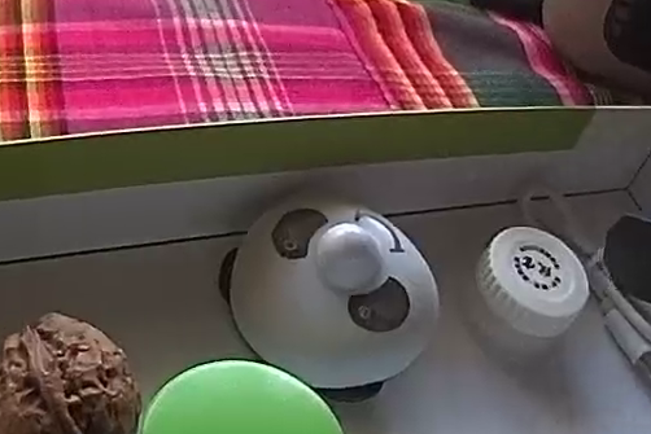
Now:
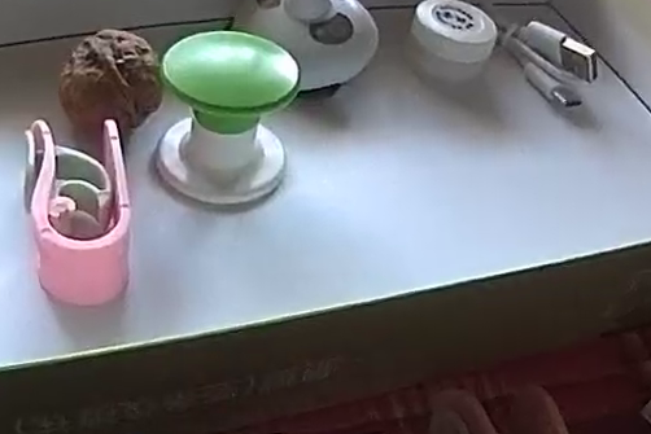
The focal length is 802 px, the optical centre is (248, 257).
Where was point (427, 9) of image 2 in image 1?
[502, 254]
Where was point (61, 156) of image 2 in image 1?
out of view
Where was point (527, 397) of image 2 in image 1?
out of view
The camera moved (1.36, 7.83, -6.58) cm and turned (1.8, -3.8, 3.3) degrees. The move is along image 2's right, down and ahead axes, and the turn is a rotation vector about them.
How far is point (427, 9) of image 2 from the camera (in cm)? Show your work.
Match in image 1: (502, 254)
Lens distortion: too large to triangulate
Depth by eye ≈ 23.7 cm
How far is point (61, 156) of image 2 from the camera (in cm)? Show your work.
Match in image 1: out of view, so can't triangulate
Depth by eye ≈ 18.4 cm
